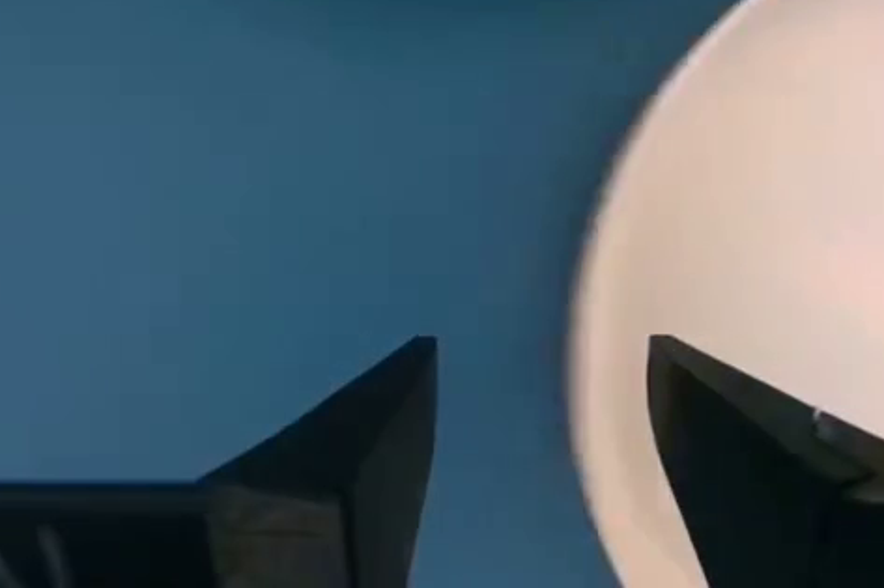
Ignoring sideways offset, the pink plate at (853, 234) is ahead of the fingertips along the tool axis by 35 mm.
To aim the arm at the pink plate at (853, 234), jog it 74 mm to the right and 12 mm up.
